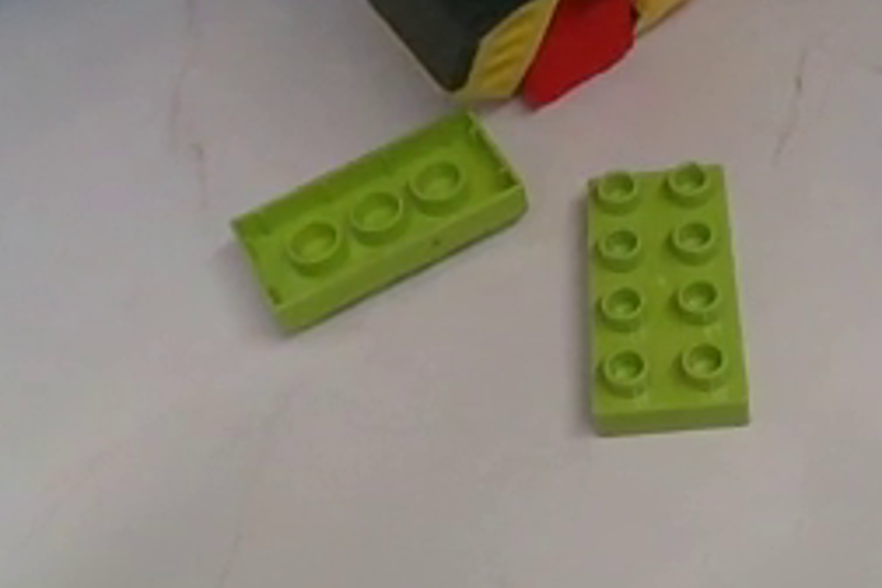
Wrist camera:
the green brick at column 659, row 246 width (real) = 0.031 metres.
